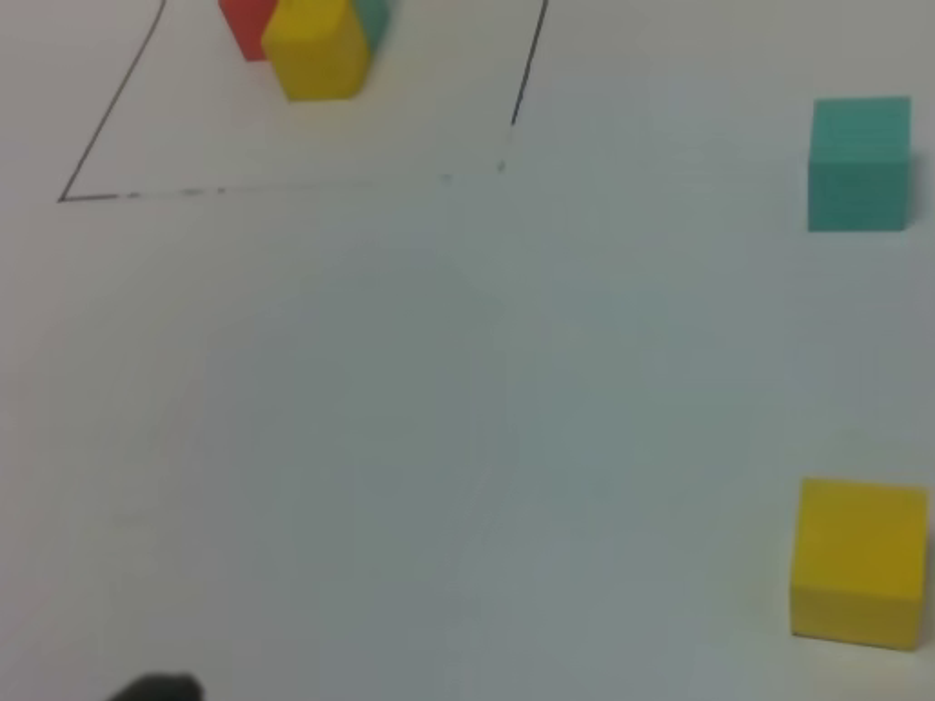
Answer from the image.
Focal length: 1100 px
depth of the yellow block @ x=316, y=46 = 59.5 cm.
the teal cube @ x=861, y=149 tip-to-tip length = 5.5 cm.
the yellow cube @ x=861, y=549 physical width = 4.0 cm.
